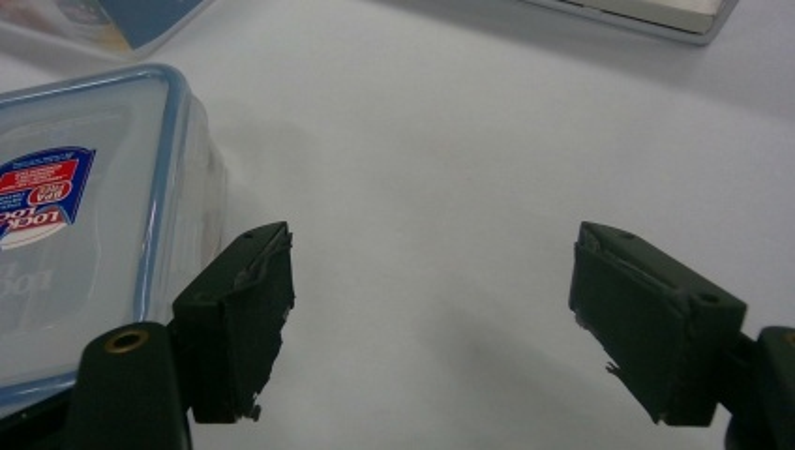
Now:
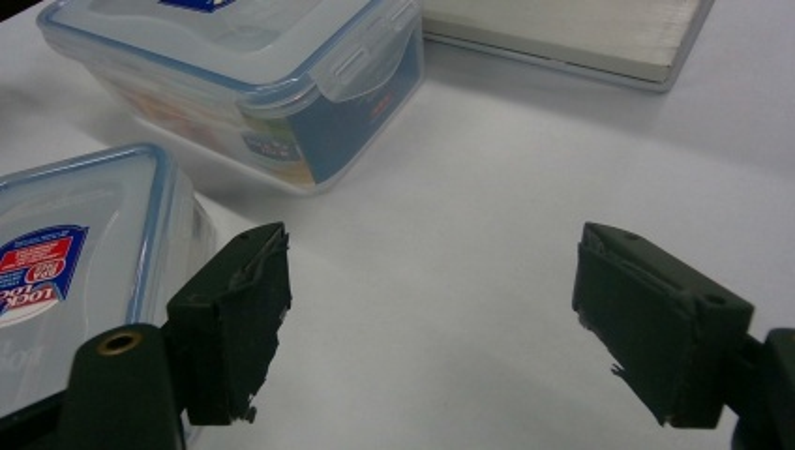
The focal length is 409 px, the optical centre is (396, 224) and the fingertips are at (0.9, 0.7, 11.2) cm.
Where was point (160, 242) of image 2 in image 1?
[175, 170]
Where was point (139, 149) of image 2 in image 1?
[149, 72]
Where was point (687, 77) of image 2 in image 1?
[730, 29]
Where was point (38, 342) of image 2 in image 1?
[45, 265]
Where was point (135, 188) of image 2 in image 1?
[146, 112]
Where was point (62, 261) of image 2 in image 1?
[68, 184]
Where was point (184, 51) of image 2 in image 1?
out of view
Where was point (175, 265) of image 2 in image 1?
[192, 192]
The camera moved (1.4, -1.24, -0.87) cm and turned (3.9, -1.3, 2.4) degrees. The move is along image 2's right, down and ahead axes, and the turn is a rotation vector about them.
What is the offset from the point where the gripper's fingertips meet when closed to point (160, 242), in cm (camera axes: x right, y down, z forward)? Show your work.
Same point in image 1: (175, 170)
Lens distortion: small
Without the rotation = (175, 170) rotated by (-3.9, 1.3, -2.4) degrees = (187, 207)
Disparity in y = 207 - 242 = -35 px
Pixels from centre = 207 - 224 = -17 px
Depth = (focal length · move down - pixels from centre · move ahead) / disparity = (409 · (-1.24) - (-17) · (-0.87)) / (-35) = (-507.16 - 14.79) / (-35) = -521.95 / (-35) = 14.9 cm
Right of the camera = (x - centre x) · depth / focal length = (160 - 396) · 14.9 / 409 = -8.6 cm
Down from the camera = (y - centre y) · depth / focal length = (242 - 224) · 14.9 / 409 = 0.7 cm
From the fingertips = (right, down, depth) - fingertips = (-8.6, 0.7, 14.9) - (0.9, 0.7, 11.2) = (-9.5, 0.0, 3.7) cm
Would closing now pinch that exact spot? no
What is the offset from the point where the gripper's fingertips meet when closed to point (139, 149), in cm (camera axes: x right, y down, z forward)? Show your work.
Same point in image 1: (149, 72)
Lens distortion: small
Without the rotation = (149, 72) rotated by (-3.9, 1.3, -2.4) degrees = (161, 115)
Disparity in y = 115 - 149 = -34 px
Pixels from centre = 115 - 224 = -109 px
Depth = (focal length · move down - pixels from centre · move ahead) / disparity = (409 · (-1.24) - (-109) · (-0.87)) / (-34) = (-507.16 - 94.83) / (-34) = -601.99 / (-34) = 17.7 cm
Right of the camera = (x - centre x) · depth / focal length = (139 - 396) · 17.7 / 409 = -11.1 cm
Down from the camera = (y - centre y) · depth / focal length = (149 - 224) · 17.7 / 409 = -3.2 cm
From the fingertips = (right, down, depth) - fingertips = (-11.1, -3.2, 17.7) - (0.9, 0.7, 11.2) = (-12.0, -3.9, 6.5) cm
Would closing now pinch that exact spot? no
